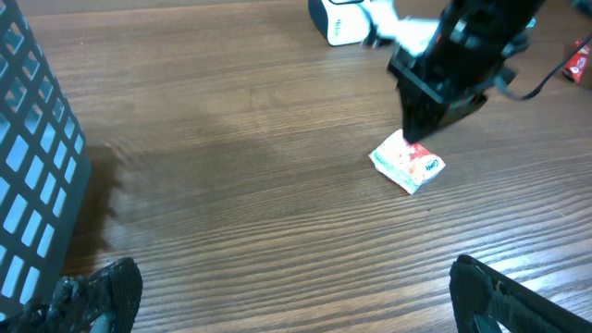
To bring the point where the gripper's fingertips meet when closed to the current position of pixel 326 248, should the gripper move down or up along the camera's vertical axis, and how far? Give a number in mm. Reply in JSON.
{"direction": "down", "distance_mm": 49}

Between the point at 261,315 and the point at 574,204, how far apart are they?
39.0 centimetres

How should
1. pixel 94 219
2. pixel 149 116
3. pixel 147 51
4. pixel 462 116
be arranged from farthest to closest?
pixel 147 51 > pixel 149 116 > pixel 94 219 > pixel 462 116

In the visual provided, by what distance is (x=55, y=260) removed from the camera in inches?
10.13

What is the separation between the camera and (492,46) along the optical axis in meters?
0.221

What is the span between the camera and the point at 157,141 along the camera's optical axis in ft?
1.237

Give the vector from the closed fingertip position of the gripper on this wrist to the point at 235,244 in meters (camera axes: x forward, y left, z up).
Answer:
(0.208, 0.061, -0.044)

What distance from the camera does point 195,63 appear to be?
48.0cm

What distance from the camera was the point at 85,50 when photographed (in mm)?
483

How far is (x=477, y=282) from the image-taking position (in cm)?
8.0

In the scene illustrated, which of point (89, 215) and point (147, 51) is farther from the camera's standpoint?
point (147, 51)

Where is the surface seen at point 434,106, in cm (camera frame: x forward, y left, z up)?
(24.3, -11.1, 4.9)

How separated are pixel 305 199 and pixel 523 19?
24.3 cm

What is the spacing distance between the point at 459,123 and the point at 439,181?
0.122 metres

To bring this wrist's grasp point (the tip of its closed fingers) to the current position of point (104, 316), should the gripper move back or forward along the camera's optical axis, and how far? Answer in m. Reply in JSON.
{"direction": "back", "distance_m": 0.018}

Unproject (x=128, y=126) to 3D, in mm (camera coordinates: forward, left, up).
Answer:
(390, 221, 54)

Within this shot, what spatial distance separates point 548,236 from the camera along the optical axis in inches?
13.05

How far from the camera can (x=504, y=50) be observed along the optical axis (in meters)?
0.225

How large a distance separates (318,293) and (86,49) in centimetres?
52.1

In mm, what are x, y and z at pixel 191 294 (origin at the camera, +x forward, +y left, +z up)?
(272, 96, -116)

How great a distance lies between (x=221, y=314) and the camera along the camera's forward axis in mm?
263

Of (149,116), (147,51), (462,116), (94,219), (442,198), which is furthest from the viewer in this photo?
(147,51)

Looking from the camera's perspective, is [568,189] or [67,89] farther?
[67,89]

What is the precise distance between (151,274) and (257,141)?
0.633ft

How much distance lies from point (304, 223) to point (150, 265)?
0.514 feet

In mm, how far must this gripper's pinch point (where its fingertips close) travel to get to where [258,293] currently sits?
202

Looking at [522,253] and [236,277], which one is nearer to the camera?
[236,277]
